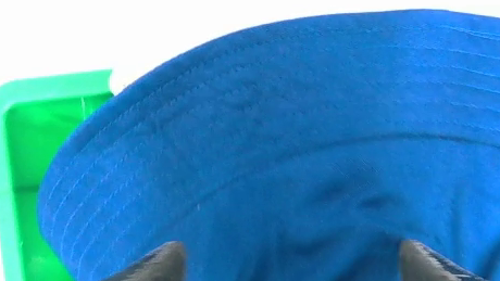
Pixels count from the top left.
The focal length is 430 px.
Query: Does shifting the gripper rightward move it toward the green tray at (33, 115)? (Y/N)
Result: N.
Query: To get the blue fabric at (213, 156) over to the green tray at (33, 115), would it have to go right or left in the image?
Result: left
